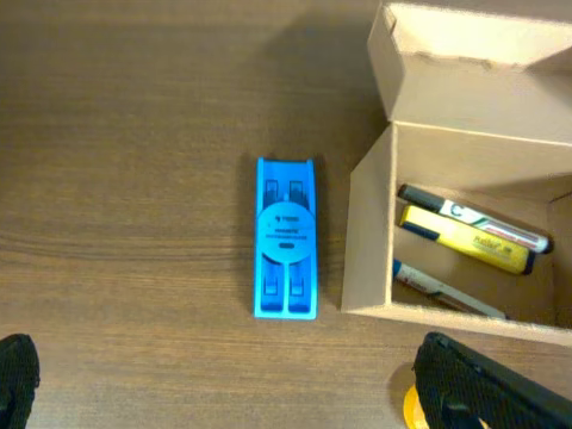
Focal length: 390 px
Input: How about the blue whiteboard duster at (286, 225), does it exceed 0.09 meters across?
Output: nope
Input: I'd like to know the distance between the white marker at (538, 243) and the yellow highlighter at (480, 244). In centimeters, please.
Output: about 5.1 centimeters
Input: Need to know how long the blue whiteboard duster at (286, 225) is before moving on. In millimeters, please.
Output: about 147 millimeters
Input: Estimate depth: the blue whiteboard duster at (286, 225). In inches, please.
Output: about 13.4 inches
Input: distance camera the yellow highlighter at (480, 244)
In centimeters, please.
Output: about 34.7 centimeters
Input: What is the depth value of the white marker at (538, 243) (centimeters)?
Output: about 34.5 centimeters
